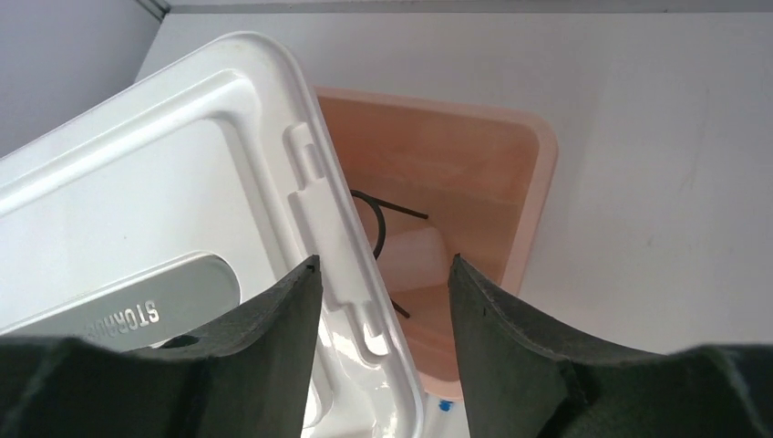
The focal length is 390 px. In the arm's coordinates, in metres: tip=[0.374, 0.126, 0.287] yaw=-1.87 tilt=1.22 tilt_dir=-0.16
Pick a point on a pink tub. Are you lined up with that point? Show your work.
Pink tub: at (496, 173)
Where the gripper would land if lowered straight down: (483, 312)
Error right in the picture ≈ 0.026 m
Error up in the picture ≈ 0.133 m
Picture right, in the arm's axes = (cos(yaw), sin(yaw)) = (cos(-1.87), sin(-1.87)) = (-0.295, -0.956)
Picture up, in the arm's axes = (-sin(yaw), cos(yaw)) = (0.956, -0.295)
Move = error right * picture right + error up * picture up = 0.026 * (-0.295, -0.956) + 0.133 * (0.956, -0.295) = (0.119, -0.064) m
Target = tip + move = (0.374, 0.126) + (0.119, -0.064) = (0.493, 0.062) m
Distance to move = sqrt(0.119^2 + (-0.064)^2) = 0.135 m
Lined up (within 0.02 m)? 0.135 >= 0.02, so no
